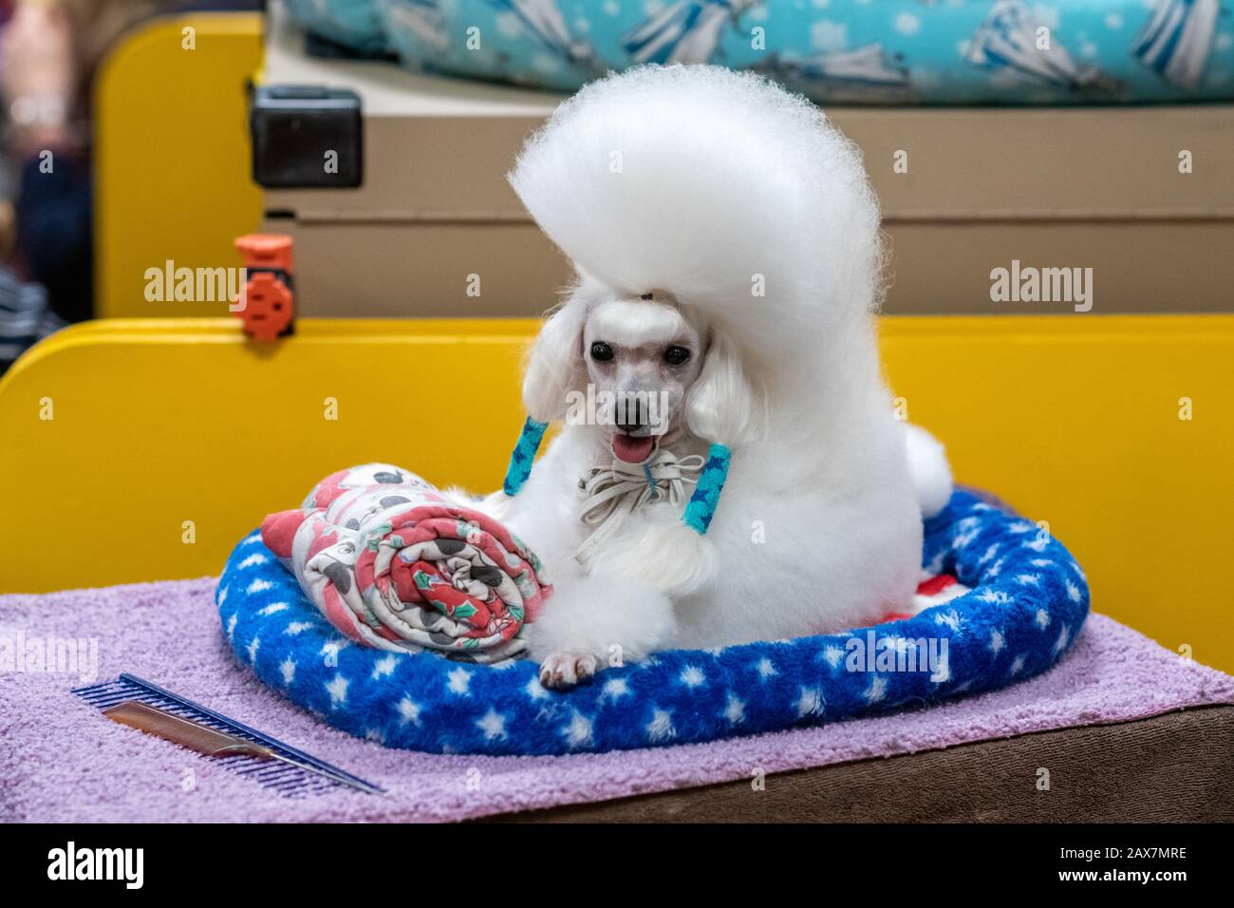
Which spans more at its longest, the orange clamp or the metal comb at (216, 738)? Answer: Going by longest dimension, the larger of the orange clamp and the metal comb at (216, 738) is the metal comb.
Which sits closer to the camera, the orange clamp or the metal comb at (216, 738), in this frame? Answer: Comparing the orange clamp and the metal comb at (216, 738), the smaller distance from the camera belongs to the metal comb.
